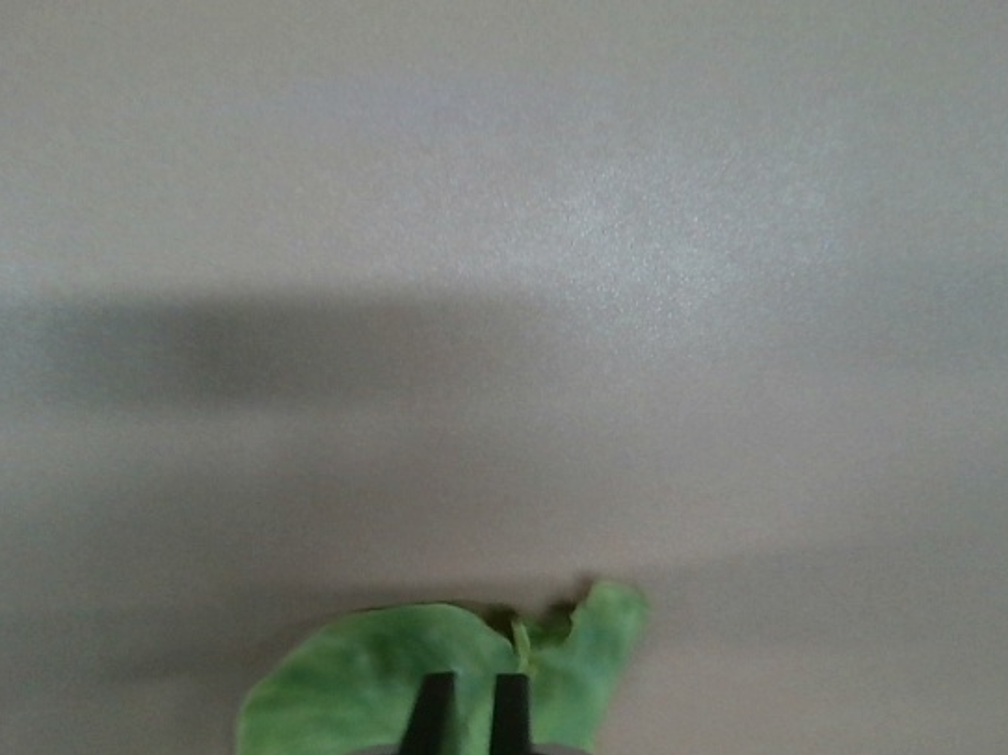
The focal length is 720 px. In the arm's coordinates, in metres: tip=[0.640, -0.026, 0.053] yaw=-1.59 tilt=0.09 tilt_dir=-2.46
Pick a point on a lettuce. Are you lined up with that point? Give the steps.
Lettuce: at (324, 716)
Spot straight below the gripper: (475, 628)
Error right in the picture ≈ -0.045 m
Error up in the picture ≈ -0.024 m
Picture right, in the arm's axes = (cos(yaw), sin(yaw)) = (cos(-1.59), sin(-1.59)) = (-0.019, -1.000)
Picture up, in the arm's axes = (-sin(yaw), cos(yaw)) = (1.000, -0.019)
Move = error right · picture right + error up · picture up = -0.045 · (-0.019, -1.000) + (-0.024) · (1.000, -0.019) = (-0.023, 0.045) m
Goal = tip + move = (0.640, -0.026) + (-0.023, 0.045) = (0.617, 0.019) m
Length of the move = √((-0.023)² + 0.045²) = 0.051 m
Lined up (within 0.02 m)? 0.051 ≥ 0.02, so no
